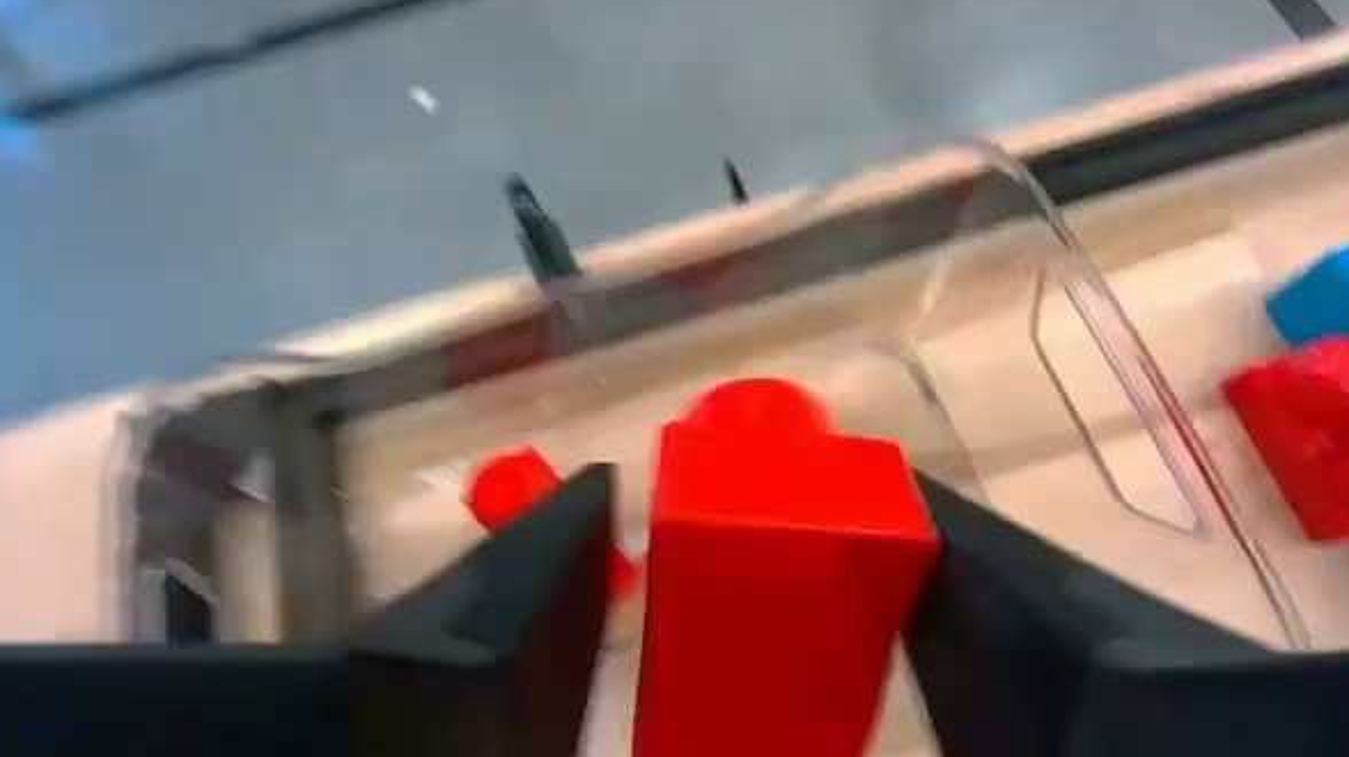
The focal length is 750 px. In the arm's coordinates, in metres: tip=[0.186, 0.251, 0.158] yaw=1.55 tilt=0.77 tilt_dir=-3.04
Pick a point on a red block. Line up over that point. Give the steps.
Red block: at (774, 572)
Where the gripper would land: (752, 500)
Error right in the image: about 0.002 m
Error up in the image: about -0.015 m
Image right, in the arm's axes = (cos(yaw), sin(yaw)) = (cos(1.55), sin(1.55)) = (0.021, 1.000)
Image up, in the arm's axes = (-sin(yaw), cos(yaw)) = (-1.000, 0.021)
Move = error right * image right + error up * image up = 0.002 * (0.021, 1.000) + (-0.015) * (-1.000, 0.021) = (0.015, 0.002) m
New position = tip + move = (0.186, 0.251) + (0.015, 0.002) = (0.201, 0.253) m
Length of the move = sqrt(0.015^2 + 0.002^2) = 0.015 m
Lined up before the move (within 0.02 m)? 0.015 < 0.02, so yes
